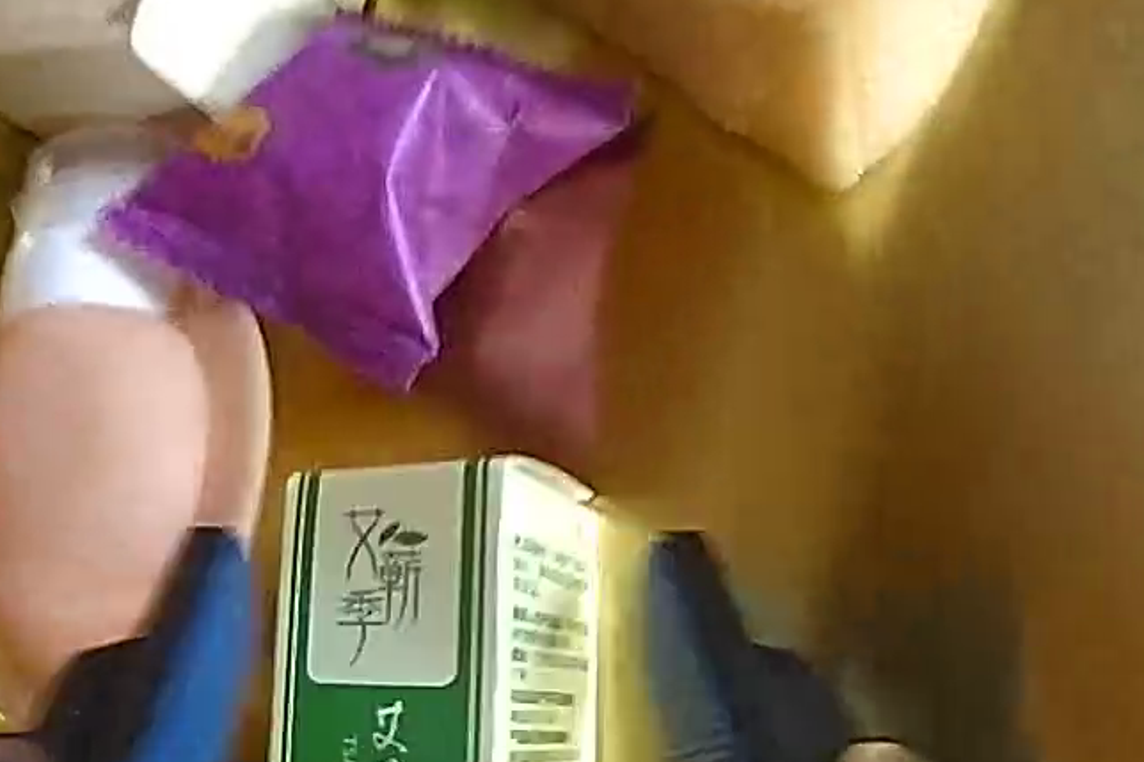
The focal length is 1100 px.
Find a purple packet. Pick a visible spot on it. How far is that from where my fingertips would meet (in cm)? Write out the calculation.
Where the fingertips would meet: at (449, 570), depth ≈ 12.9 cm
Purple packet: at (375, 160), depth ≈ 13.5 cm
Forward = object depth - fingertip depth = 13.5 - 12.9 = 0.6 cm
Right of the fingertips ≈ -0.9 cm
Down from the fingertips ≈ -5.0 cm
Distance = sqrt(forward^2 + right^2 + down^2) = sqrt(0.6^2 + (-0.9)^2 + (-5.0)^2) = 5.1 cm
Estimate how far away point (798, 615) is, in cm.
13.1
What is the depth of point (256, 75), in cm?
16.4
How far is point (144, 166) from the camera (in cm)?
15.6
